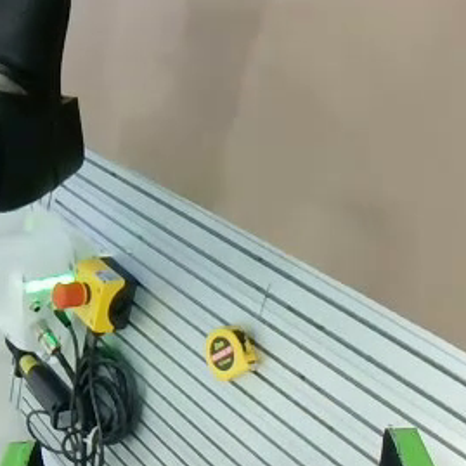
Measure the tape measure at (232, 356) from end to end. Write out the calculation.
True size ≈ 6.1 cm
Endpoints: (218, 327), (242, 375)
Apparent size = √((242 - 218)² + (375 - 327)²) = 54 px
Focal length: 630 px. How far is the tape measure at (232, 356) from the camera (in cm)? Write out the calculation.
Distance = focal length × true size / apparent size = 630 × 6.1 / 54 = 71.2 cm
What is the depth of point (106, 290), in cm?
82.6
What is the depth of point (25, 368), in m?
1.071
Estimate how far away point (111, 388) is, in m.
0.878
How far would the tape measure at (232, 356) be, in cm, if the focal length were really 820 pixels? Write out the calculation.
Distance = focal length × true size / apparent size = 820 × 6.1 / 54 = 92.6 cm
